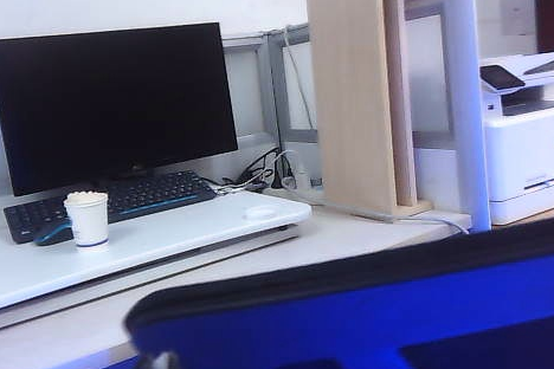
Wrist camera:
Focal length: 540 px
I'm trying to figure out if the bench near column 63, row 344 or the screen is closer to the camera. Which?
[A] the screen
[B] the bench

[B] the bench

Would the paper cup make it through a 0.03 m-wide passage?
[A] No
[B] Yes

[A] No

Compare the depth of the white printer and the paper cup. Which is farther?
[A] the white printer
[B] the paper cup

[A] the white printer

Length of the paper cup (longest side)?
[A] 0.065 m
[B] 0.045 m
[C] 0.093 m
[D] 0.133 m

[C] 0.093 m

